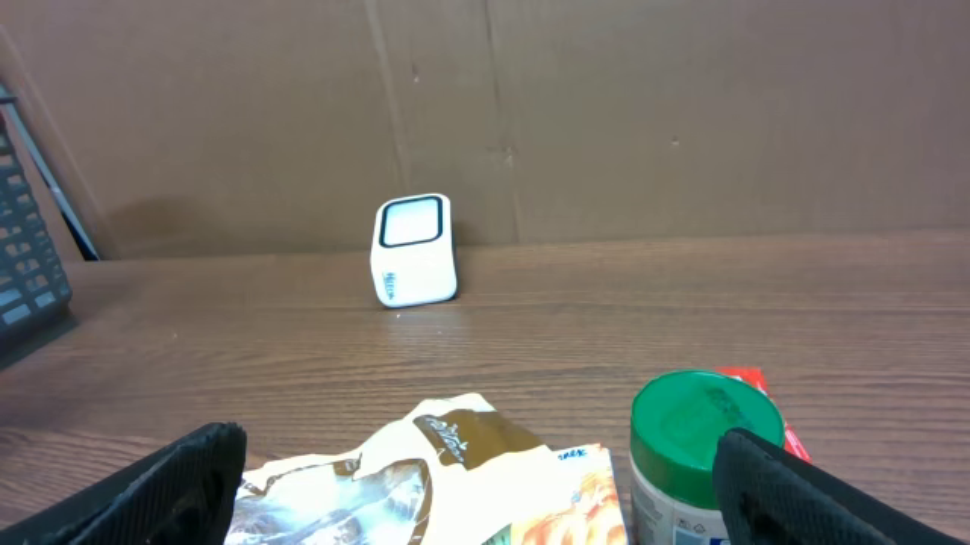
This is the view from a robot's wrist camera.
(1) Test item: indicate whether the green-lidded jar is located left or right of the gripper.
a. left
b. right
Solution: b
(2) If the gripper moves 4.6 centimeters in the direction it points, is it still short of the green-lidded jar, or not?
a. Yes
b. No
Solution: a
